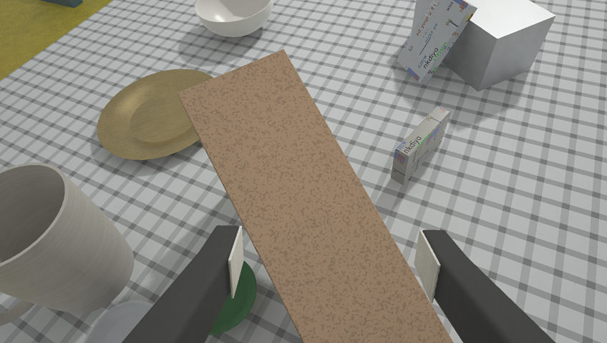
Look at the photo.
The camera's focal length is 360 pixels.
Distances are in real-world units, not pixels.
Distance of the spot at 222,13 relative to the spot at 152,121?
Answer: 9.3 inches
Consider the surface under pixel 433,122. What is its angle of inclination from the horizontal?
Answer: 1 degree
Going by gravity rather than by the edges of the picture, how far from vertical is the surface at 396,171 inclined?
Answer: 0 degrees
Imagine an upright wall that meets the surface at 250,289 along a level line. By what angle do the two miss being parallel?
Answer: 38 degrees
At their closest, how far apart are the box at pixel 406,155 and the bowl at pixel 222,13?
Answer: 11.4 inches
